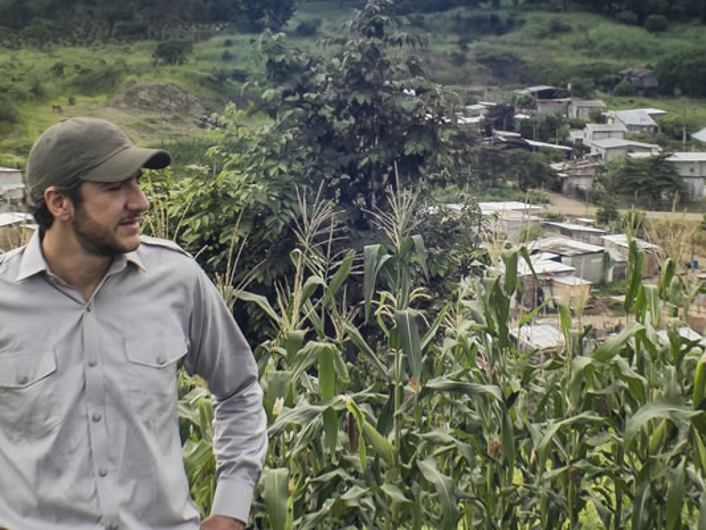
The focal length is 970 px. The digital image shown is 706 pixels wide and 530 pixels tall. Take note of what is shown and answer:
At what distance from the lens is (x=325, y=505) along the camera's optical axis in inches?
68.3

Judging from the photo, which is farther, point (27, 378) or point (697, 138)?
point (697, 138)

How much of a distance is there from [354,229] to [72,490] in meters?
8.51

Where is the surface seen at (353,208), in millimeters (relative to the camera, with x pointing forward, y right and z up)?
(9834, 2, 570)

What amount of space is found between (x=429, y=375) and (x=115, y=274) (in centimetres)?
102

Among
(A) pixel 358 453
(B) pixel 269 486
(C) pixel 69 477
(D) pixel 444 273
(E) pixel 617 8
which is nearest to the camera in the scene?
(C) pixel 69 477

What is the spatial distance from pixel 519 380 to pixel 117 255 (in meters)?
1.10

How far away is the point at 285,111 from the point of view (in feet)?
29.1

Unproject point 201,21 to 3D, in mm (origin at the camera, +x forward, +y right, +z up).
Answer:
(22356, -3449, 5563)

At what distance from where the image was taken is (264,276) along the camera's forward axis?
25.9ft

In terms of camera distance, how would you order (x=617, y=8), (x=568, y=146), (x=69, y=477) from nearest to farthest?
(x=69, y=477)
(x=568, y=146)
(x=617, y=8)

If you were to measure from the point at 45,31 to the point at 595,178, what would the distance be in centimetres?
1246

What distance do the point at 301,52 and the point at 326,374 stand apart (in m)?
7.39

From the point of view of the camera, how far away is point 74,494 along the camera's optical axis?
1032 mm

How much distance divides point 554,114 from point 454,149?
1076 centimetres

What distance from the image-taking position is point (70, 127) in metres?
1.09

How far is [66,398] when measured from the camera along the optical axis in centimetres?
105

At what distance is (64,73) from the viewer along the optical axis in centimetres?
2046

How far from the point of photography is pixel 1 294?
3.51 ft

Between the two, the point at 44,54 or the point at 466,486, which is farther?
the point at 44,54

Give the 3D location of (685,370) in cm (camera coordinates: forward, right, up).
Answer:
(209, 73, -23)

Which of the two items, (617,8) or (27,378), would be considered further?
(617,8)

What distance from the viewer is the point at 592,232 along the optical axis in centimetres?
1380
